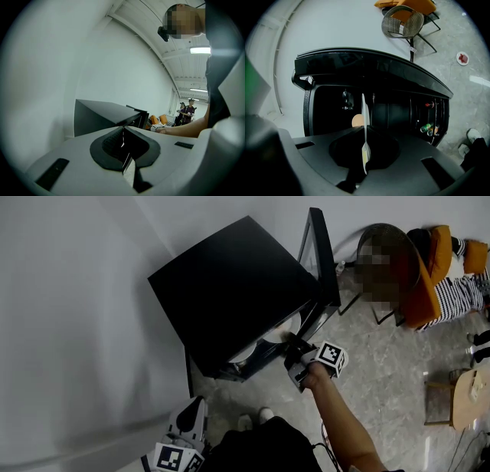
(1) Estimate how far from the lens pixel [325, 84] is.
Options: 0.08 m | 0.14 m
Solution: 0.14 m
